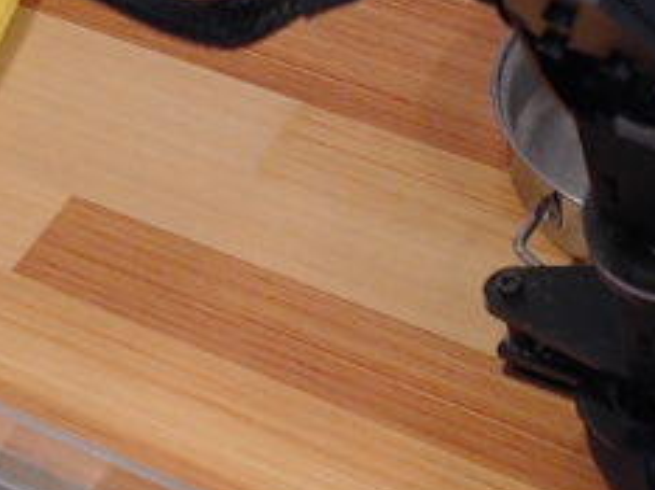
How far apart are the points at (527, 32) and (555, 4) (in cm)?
4.4
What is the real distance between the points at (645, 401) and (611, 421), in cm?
0.9
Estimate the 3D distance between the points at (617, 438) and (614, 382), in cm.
1.2
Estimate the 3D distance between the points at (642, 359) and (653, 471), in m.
0.044
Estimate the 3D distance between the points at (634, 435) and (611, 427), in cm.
0.5
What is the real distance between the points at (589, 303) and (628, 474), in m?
0.040
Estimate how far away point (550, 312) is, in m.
0.356
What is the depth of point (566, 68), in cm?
29.4
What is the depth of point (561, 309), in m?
0.356
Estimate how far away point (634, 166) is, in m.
0.287
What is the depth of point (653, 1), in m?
0.233
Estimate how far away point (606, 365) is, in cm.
34.4
